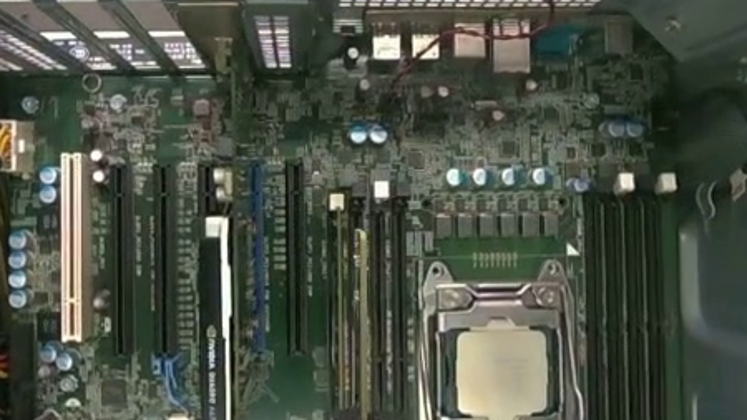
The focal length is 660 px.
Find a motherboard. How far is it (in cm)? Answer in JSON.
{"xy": [422, 234], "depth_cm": 31.6}
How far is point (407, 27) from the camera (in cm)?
30.1
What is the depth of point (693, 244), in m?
0.32
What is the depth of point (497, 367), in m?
0.31
